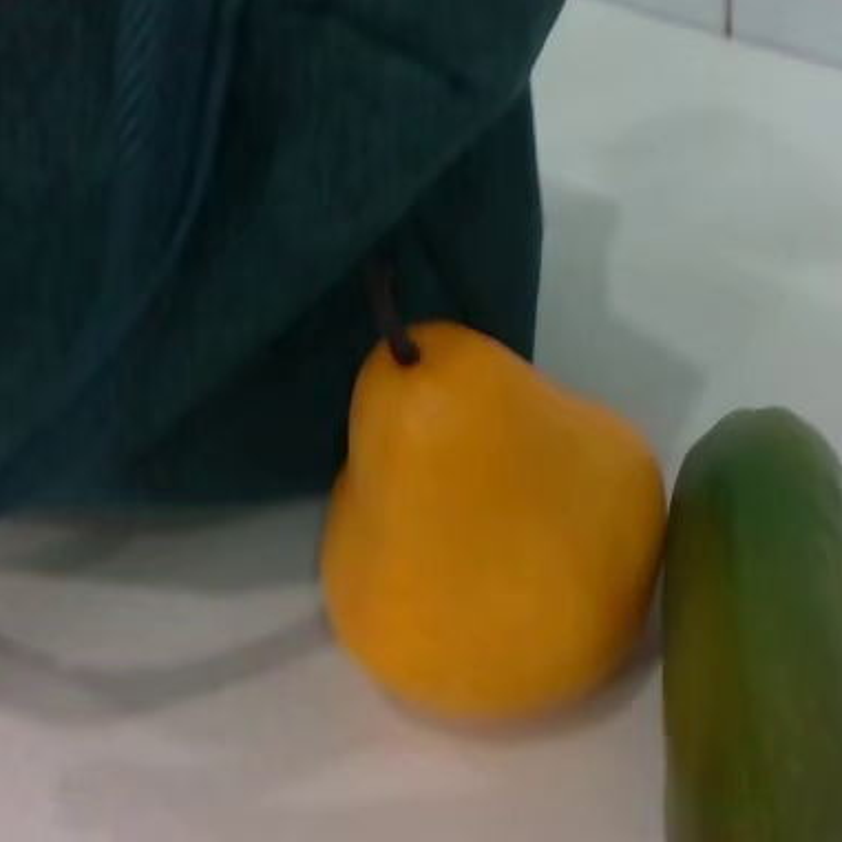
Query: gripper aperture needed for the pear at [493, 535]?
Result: roughly 2.6 inches
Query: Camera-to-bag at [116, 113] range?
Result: I'd estimate 7.6 inches.
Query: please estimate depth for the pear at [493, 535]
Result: 9.6 inches, roughly.
